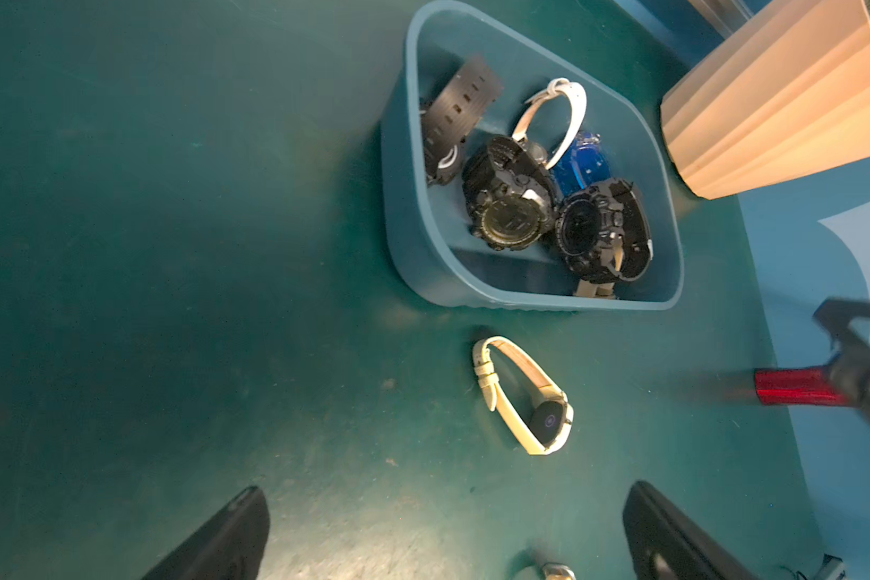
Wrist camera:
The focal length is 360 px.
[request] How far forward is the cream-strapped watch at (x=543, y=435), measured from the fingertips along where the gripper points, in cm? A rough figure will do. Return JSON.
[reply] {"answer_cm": 10}
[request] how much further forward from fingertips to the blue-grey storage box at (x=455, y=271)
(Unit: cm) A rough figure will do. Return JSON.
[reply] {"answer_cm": 8}
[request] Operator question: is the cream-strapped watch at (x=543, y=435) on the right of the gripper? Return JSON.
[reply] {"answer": true}
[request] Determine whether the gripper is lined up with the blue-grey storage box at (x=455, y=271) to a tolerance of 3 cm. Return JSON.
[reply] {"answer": true}
